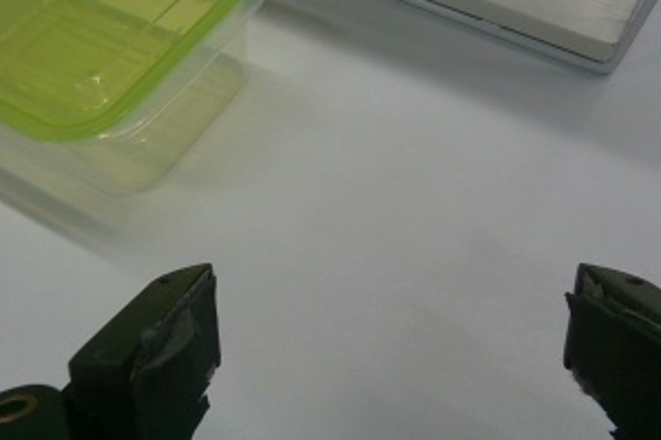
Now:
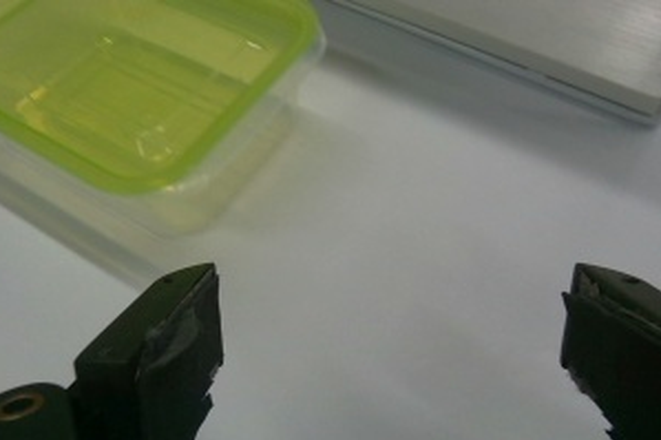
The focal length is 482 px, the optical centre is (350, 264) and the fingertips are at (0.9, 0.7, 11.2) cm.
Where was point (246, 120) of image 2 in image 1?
[180, 69]
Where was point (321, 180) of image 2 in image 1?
[273, 135]
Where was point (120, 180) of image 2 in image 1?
[54, 128]
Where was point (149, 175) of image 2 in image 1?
[83, 123]
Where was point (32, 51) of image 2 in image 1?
out of view
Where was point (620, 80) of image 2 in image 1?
[571, 27]
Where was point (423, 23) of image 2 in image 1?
out of view
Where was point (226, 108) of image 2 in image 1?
[161, 57]
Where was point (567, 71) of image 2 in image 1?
[519, 20]
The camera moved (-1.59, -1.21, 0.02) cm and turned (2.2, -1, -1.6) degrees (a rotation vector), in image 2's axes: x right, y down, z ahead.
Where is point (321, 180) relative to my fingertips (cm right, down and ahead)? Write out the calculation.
Match in image 1: (273, 135)
Lens distortion: small
Corrected for the turn = (273, 135) rotated by (-2.2, 1, 1.6) degrees = (286, 153)
Parallax in x = 286 − 321 = -35 px
Pixels from centre = 286 − 350 = -64 px
Depth = (focal length × move right − pixels from centre × move ahead) ÷ parallax = (482 × (-1.59) − (-64) × 0.02) ÷ (-35) = (-766.38 − (-1.28)) ÷ (-35) = -765.1 ÷ (-35) = 21.9 cm
Right of the camera = (x − centre x) × depth ÷ focal length = (321 − 350) × 21.9 ÷ 482 = -1.3 cm
Down from the camera = (y − centre y) × depth ÷ focal length = (180 − 264) × 21.9 ÷ 482 = -3.8 cm
Offset = (right, down, depth) − fingertips = (-1.3, -3.8, 21.9) − (0.9, 0.7, 11.2) = (-2.2, -4.5, 10.7) cm
If I closed now, would that point be between the fingertips? no
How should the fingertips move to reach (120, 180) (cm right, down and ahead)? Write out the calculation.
Match in image 1: (54, 128)
Lens distortion: small
Corrected for the turn = (54, 128) rotated by (-2.2, 1, 1.6) degrees = (72, 141)
Parallax in x = 72 − 120 = -48 px
Pixels from centre = 72 − 350 = -278 px
Depth = (focal length × move right − pixels from centre × move ahead) ÷ parallax = (482 × (-1.59) − (-278) × 0.02) ÷ (-48) = (-766.38 − (-5.56)) ÷ (-48) = -760.82 ÷ (-48) = 15.9 cm
Right of the camera = (x − centre x) × depth ÷ focal length = (120 − 350) × 15.9 ÷ 482 = -7.6 cm
Down from the camera = (y − centre y) × depth ÷ focal length = (180 − 264) × 15.9 ÷ 482 = -2.8 cm
Offset = (right, down, depth) − fingertips = (-7.6, -2.8, 15.9) − (0.9, 0.7, 11.2) = (-8.5, -3.5, 4.7) cm
If I closed now, would that point be between the fingertips? no
